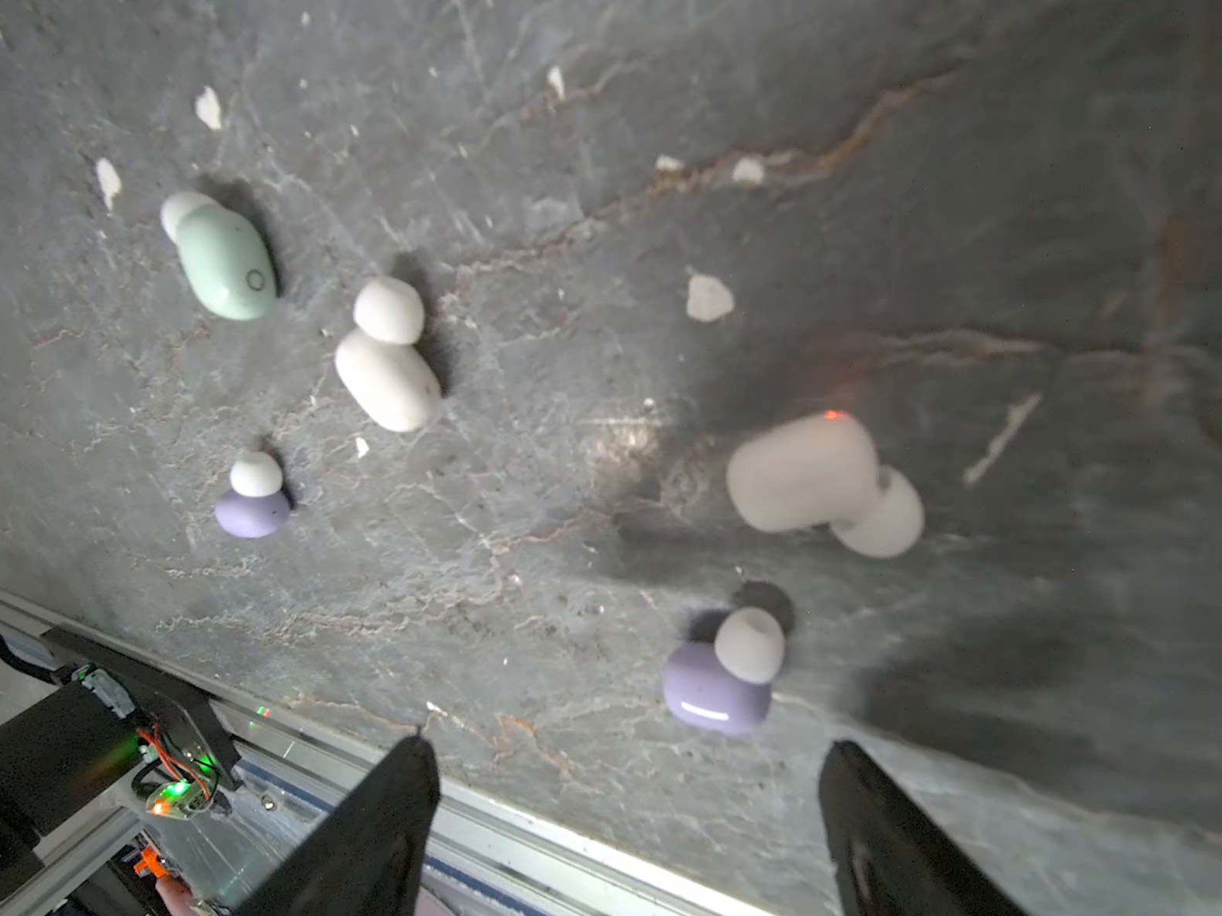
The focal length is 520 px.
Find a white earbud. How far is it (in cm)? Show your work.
Location: (804, 476)
Edges: (733, 455), (919, 498)
Span in pixels = √((919 - 733)² + (498 - 455)²) = 191 px
Physical span ≈ 2.7 cm
Distance from the camera = focal length × physical span / span in pixels = 520 × 2.7 / 191 = 7.4 cm
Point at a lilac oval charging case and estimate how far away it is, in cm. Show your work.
Location: (717, 703)
Edges: (692, 724), (728, 672)
Span in pixels = √((728 - 692)² + (724 - 672)²) = 63 px
Physical span ≈ 1.2 cm
Distance from the camera = focal length × physical span / span in pixels = 520 × 1.2 / 63 = 9.9 cm
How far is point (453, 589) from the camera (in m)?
0.143
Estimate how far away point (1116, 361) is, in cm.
6.4
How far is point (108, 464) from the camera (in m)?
0.210
